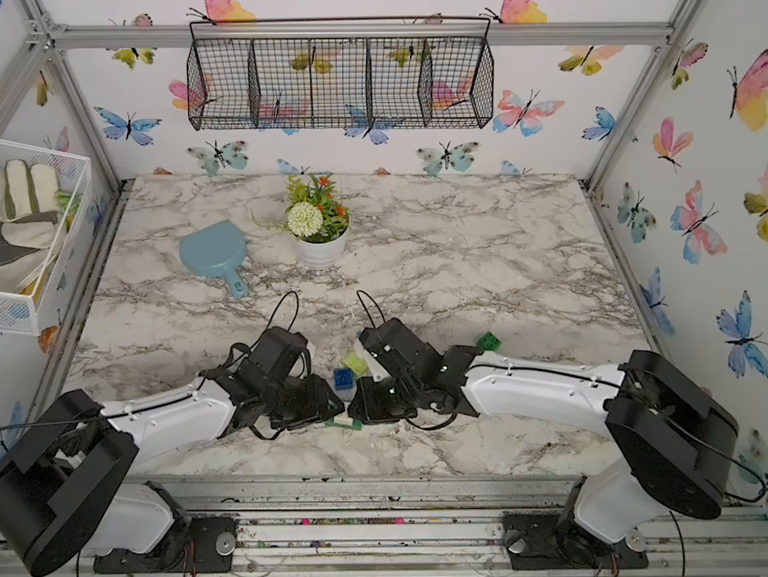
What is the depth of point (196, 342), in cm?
97.2
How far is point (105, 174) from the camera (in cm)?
120.5
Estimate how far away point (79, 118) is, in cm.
108.4
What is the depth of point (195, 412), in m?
0.562
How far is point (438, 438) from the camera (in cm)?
85.6
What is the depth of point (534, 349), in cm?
96.4
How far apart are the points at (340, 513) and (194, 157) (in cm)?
83.3
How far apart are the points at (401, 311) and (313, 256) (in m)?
0.209
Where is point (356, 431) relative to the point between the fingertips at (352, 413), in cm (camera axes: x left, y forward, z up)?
-0.9, 1.9, -3.8
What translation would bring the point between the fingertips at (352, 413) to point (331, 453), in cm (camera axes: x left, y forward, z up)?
3.5, -0.5, -6.5
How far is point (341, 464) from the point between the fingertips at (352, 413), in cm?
8.3
